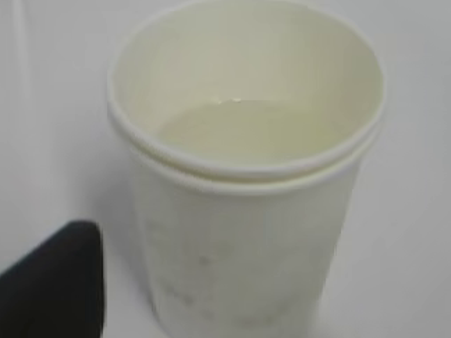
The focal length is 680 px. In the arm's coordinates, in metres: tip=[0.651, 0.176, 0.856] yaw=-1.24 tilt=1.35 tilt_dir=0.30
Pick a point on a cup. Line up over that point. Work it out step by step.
Cup: pixel (245, 177)
Spot straight below the gripper: below the image
Error right in the image ≈ -0.015 m
Error up in the image ≈ 0.030 m
Image right, in the arm's axes = (cos(yaw), sin(yaw)) = (cos(-1.24), sin(-1.24)) = (0.325, -0.946)
Image up, in the arm's axes = (-sin(yaw), cos(yaw)) = (0.946, 0.325)
Move = error right × image right + error up × image up = -0.015 × (0.325, -0.946) + 0.030 × (0.946, 0.325) = (0.024, 0.024) m
Goal = tip + move = (0.651, 0.176) + (0.024, 0.024) = (0.675, 0.200) m
Length of the move = √(0.024² + 0.024²) = 0.034 m
Already lined up (within 0.02 m)? 0.034 ≥ 0.02, so no
